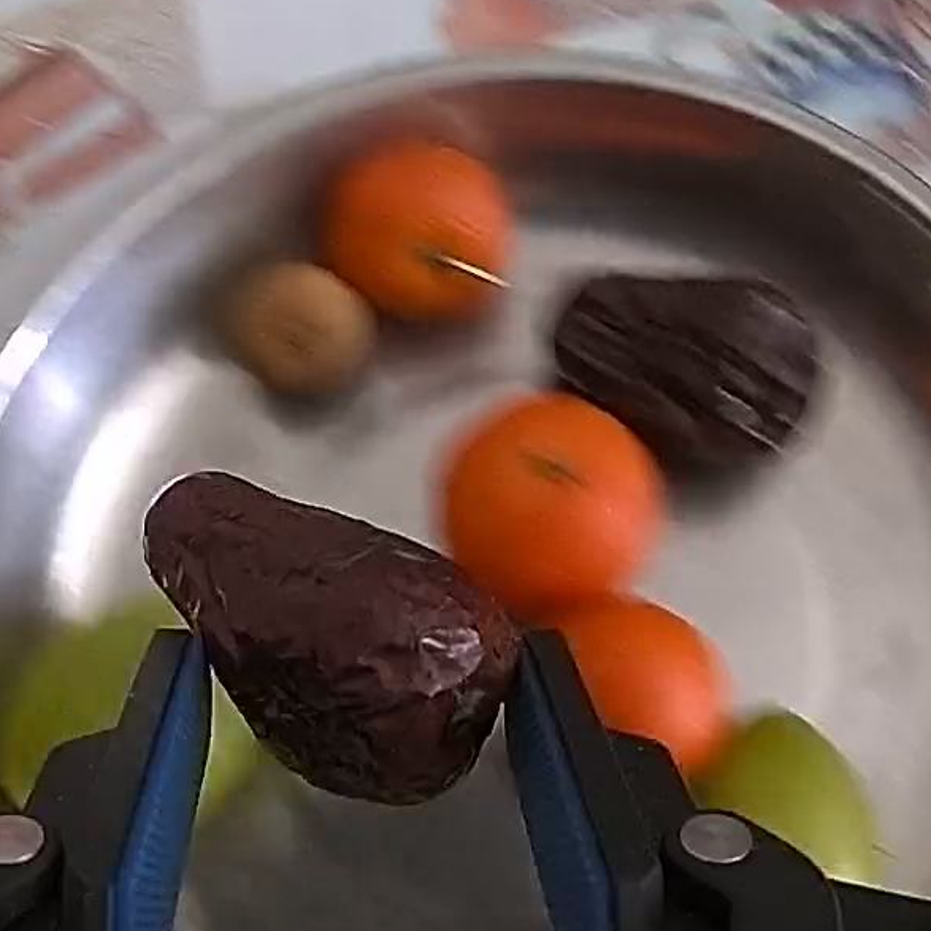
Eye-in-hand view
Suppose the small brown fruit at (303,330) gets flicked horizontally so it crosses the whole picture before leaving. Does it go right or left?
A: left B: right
B
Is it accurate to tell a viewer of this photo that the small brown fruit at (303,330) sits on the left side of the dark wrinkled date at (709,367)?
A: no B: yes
B
